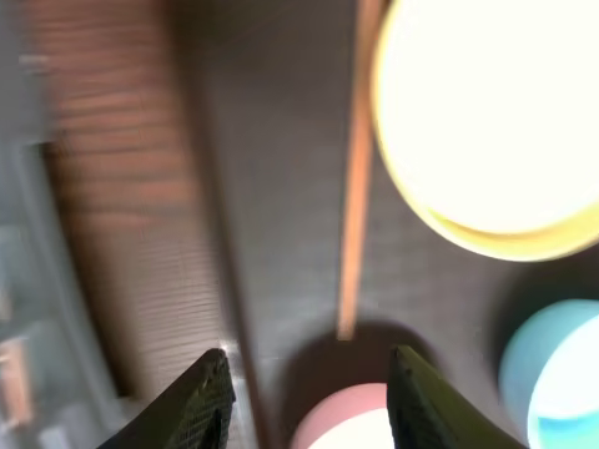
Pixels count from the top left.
quick q: the white bowl @ (355, 428) under 100mm from the cam?

no

From the camera's point of view, is the spot at pixel (66, 301) more than 400mm away?

no

Given 100mm, is the chopstick @ (355, 187) nearer the camera than that?

no

